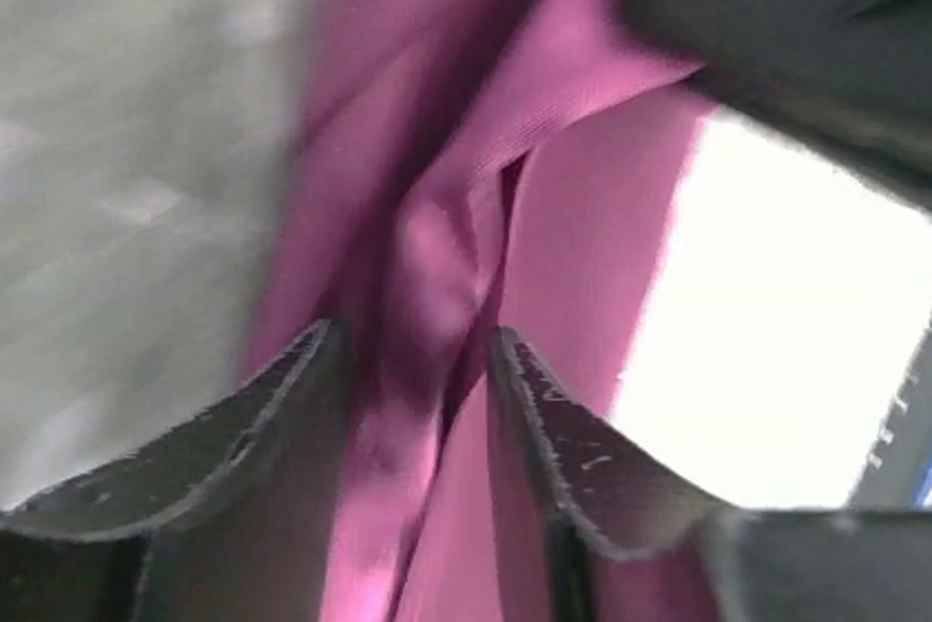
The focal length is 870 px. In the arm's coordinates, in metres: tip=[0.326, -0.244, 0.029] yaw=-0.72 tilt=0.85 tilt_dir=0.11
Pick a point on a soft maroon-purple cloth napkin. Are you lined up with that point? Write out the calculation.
Soft maroon-purple cloth napkin: pixel (492, 142)
Going straight down, the gripper lands at: (398, 336)
Error right in the image ≈ 0.012 m
Error up in the image ≈ 0.035 m
Image right, in the arm's axes = (cos(yaw), sin(yaw)) = (cos(-0.72), sin(-0.72)) = (0.752, -0.659)
Image up, in the arm's axes = (-sin(yaw), cos(yaw)) = (0.659, 0.752)
Move = error right × image right + error up × image up = 0.012 × (0.752, -0.659) + 0.035 × (0.659, 0.752) = (0.032, 0.018) m
New position = tip + move = (0.326, -0.244) + (0.032, 0.018) = (0.358, -0.226) m
Length of the move = √(0.032² + 0.018²) = 0.037 m
Lined up (within 0.02 m)? 0.037 ≥ 0.02, so no
